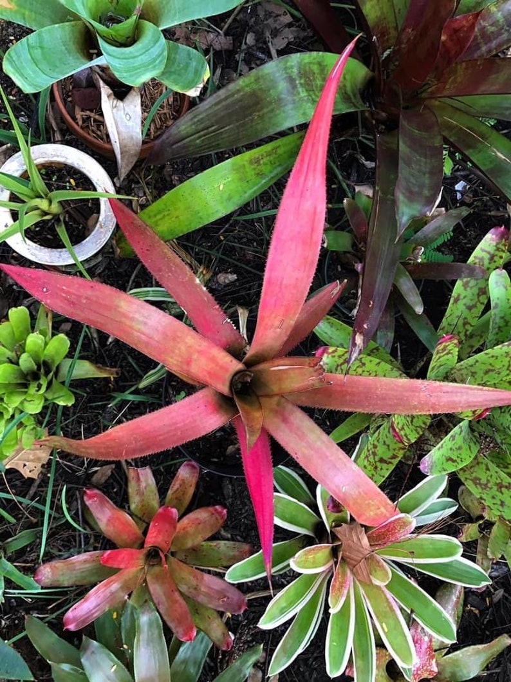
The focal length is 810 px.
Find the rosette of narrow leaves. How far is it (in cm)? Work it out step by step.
Position in the image: (154, 558)
Opposite edges: (40, 567), (246, 554)
Apparent span = sqrt((246 - 40)^2 + (567 - 554)^2) = 206 px
Actual span ≈ 25.9 cm
Distance = focal length * actual span / apparent span = 810 * 25.9 / 206 = 101.8 cm
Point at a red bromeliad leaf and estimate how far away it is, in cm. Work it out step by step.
Position in the image: (298, 230)
Opposite edges: (266, 358), (356, 38)
Apparent span = sqrt((356 - 266)^2 + (358 - 38)^2) = 332 px
Actual span ≈ 31.4 cm
Distance = focal length * actual span / apparent span = 810 * 31.4 / 332 = 76.6 cm
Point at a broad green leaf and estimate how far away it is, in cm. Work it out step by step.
Position in the image: (262, 105)
Opposite edges: (149, 158), (363, 66)
Apparent span = sqrt((363 - 149)^2 + (158 - 66)^2) = 233 px
Actual span ≈ 27.0 cm
Distance = focal length * actual span / apparent span = 810 * 27.0 / 233 = 93.9 cm
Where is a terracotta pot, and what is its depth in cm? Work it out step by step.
Position in the image: (94, 141)
Opposite edges: (63, 120), (182, 115)
Apparent span = sqrt((182 - 63)^2 + (120 - 115)^2) = 119 px
Actual span ≈ 15.9 cm
Distance = focal length * actual span / apparent span = 810 * 15.9 / 119 = 108.2 cm
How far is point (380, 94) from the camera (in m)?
0.994
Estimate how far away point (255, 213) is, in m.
1.158
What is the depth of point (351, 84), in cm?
96.7
